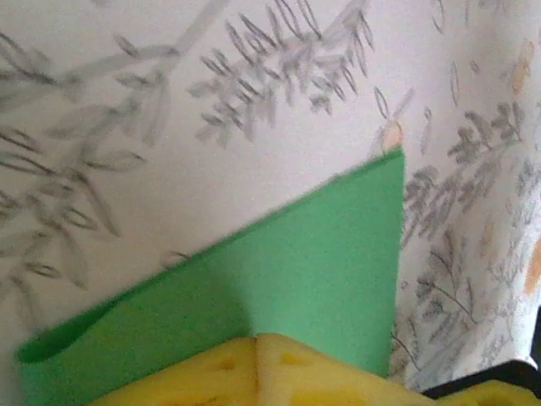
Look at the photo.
Prompt: Tell me the distance from the viewpoint to the spot at pixel <374, 360>.
Response: 141 millimeters

Prompt: the depth at the spot at pixel <474, 191>?
Response: 170 millimeters

Prompt: Depth of the spot at pixel <377, 190> from the viewer?
Response: 116 millimeters

